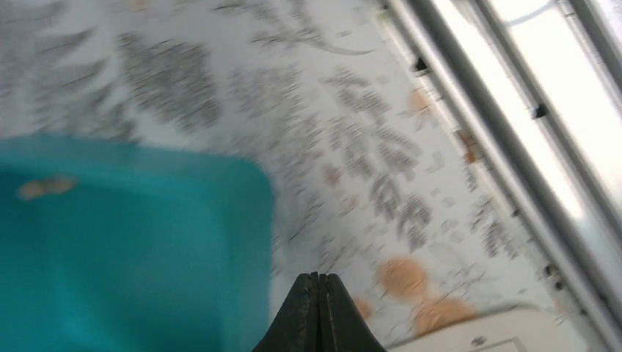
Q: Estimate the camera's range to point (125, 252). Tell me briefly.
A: Estimated at 23.1 centimetres.
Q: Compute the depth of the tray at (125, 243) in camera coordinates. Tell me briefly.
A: Depth: 22.8 centimetres.
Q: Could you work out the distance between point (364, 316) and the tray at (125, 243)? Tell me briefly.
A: Looks like 17.5 centimetres.
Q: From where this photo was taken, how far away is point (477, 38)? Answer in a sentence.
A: That's 14.3 centimetres.
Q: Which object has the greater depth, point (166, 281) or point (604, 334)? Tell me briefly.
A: Farther: point (166, 281)
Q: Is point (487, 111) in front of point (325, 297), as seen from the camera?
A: nope
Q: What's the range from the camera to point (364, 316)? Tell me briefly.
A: About 20.1 centimetres.
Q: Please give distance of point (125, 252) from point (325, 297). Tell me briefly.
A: About 21.3 centimetres.
